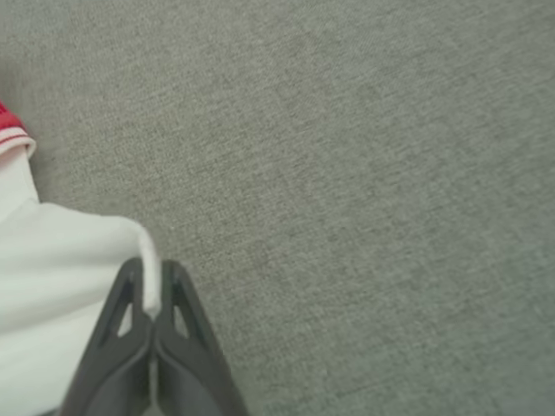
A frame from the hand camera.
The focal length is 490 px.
- What's the depth to the surface at (476, 14)?
Options: 30.8 centimetres | 52.9 centimetres | 10.4 centimetres | 17.9 centimetres
- 17.9 centimetres
- Does the surface at (411, 64) sit beyond the 6.8 centimetres mark from the camera?
Options: Yes | No
- Yes
- Give me the range from the camera to the surface at (72, 236).
Options: 65.0 centimetres | 11.5 centimetres | 36.5 centimetres | 20.5 centimetres
- 11.5 centimetres
- What's the distance from my viewpoint to the surface at (107, 29)?
Options: 9.2 centimetres | 19.9 centimetres | 43.4 centimetres
- 19.9 centimetres
- Tell me: the surface at (444, 315) or the surface at (480, 166), which is nearer the camera?
Options: the surface at (480, 166) | the surface at (444, 315)
- the surface at (444, 315)
- Estimate depth: the surface at (494, 324).
Options: 11.8 centimetres | 25.5 centimetres
- 11.8 centimetres
